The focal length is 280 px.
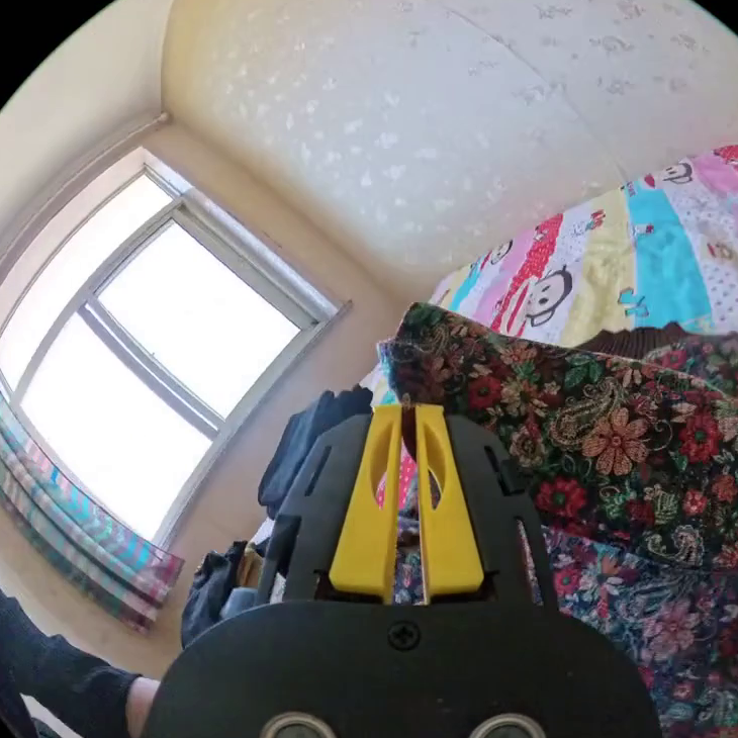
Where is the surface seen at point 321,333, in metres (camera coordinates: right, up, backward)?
(-0.243, 0.186, -1.461)

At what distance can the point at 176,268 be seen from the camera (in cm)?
143.3

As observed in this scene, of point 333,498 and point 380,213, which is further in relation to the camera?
point 380,213

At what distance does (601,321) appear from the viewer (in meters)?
0.308

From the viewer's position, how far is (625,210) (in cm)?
42.7

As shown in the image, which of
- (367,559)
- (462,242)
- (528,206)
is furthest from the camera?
(462,242)

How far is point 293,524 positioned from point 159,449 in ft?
5.313

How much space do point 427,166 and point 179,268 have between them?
1407 mm

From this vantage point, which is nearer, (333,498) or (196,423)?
(333,498)

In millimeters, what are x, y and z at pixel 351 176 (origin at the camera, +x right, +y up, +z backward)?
(-102, 869, -1143)

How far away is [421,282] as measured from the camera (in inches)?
54.95

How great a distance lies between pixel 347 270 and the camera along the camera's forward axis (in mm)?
1553

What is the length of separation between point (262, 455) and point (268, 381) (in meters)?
0.363

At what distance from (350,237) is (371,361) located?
0.680 metres

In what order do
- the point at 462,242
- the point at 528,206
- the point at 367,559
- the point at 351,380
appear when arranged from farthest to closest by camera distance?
1. the point at 351,380
2. the point at 462,242
3. the point at 528,206
4. the point at 367,559

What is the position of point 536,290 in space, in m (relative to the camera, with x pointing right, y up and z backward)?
(0.341, 0.176, -0.520)

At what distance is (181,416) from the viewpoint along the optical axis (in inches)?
51.16

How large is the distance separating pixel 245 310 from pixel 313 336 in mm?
467

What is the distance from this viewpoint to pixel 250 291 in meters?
1.570

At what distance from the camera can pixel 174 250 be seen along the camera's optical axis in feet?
4.715

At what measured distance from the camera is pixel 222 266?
5.007 ft

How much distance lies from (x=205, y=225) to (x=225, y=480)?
143.5cm

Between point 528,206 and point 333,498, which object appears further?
point 528,206
